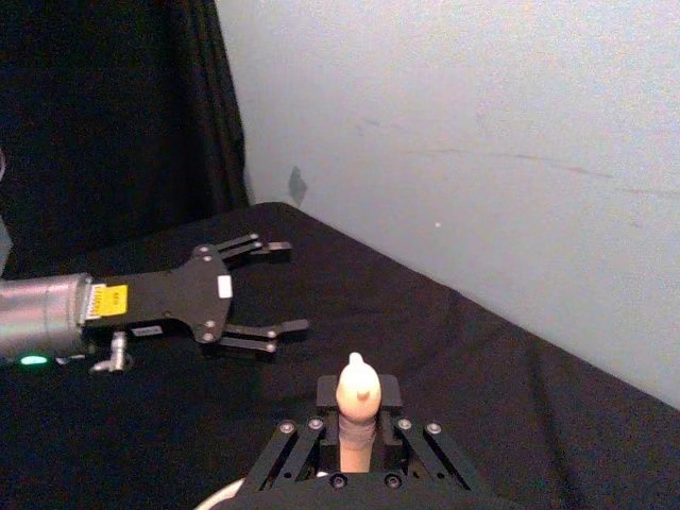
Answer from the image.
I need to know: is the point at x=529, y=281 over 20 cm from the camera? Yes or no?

Yes

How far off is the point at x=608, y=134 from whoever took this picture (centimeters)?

The camera is 32.0 cm from the point at x=608, y=134.

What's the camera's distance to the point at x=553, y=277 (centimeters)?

It's 39.9 cm away.

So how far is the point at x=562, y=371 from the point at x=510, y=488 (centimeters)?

Just about 13.6 cm.

